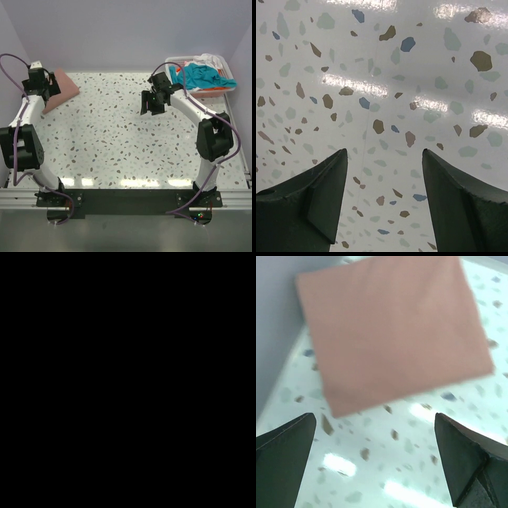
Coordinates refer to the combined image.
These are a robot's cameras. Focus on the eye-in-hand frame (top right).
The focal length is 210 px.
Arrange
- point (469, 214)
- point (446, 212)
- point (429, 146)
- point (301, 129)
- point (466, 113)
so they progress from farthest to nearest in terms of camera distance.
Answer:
point (301, 129) > point (429, 146) > point (466, 113) > point (446, 212) > point (469, 214)

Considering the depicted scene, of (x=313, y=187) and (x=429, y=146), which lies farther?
(x=429, y=146)

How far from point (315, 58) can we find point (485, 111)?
195mm

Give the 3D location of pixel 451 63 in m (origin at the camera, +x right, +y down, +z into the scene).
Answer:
(0.067, -0.060, 0.197)

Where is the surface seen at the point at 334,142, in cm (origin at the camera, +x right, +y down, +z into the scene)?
(-6.5, 2.3, 28.4)

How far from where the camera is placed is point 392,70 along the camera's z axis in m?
0.22

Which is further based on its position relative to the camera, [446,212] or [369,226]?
[369,226]

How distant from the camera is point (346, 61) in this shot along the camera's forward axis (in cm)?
23.0

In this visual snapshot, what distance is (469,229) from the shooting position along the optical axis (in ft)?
0.22

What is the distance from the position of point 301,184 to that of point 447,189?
2.45 inches

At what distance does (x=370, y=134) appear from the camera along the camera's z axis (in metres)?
0.26

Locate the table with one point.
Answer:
[450,78]

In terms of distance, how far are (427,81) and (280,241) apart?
0.612ft

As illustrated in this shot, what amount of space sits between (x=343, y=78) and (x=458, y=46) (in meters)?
0.13

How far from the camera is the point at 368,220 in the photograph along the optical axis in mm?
328

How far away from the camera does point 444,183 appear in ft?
0.31

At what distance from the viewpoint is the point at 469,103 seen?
0.21 m

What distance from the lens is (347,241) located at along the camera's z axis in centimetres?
37.1
